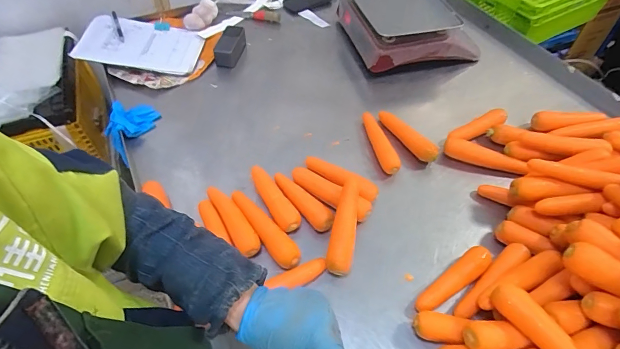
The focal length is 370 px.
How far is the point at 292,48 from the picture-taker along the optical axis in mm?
1129

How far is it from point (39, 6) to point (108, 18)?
215mm

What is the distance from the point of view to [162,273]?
374 mm

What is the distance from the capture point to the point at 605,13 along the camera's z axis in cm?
175.3

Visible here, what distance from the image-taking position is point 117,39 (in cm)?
105.1

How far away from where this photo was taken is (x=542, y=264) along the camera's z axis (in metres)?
0.615

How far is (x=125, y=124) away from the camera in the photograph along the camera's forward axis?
836 mm

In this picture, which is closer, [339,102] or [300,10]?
[339,102]

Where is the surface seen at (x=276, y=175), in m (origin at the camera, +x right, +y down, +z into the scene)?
(-0.069, 0.002, 0.762)

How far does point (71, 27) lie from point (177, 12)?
338mm

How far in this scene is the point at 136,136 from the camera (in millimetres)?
847

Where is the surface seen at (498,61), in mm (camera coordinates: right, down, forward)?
(564, -339, 1101)

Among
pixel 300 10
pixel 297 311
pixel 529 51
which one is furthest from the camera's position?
pixel 300 10

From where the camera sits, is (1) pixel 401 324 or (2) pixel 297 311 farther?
(1) pixel 401 324

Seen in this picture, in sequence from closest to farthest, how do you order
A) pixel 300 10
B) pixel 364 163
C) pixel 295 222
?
pixel 295 222 < pixel 364 163 < pixel 300 10

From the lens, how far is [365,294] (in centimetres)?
63.3

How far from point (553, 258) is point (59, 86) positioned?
1231mm

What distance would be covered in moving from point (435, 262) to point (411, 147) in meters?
0.267

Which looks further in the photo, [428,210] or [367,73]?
[367,73]

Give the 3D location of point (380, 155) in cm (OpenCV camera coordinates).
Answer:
(15.3, -4.2, 80.1)

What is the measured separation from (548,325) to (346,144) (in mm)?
506

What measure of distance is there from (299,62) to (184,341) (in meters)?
0.886

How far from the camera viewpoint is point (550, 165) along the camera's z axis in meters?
0.723
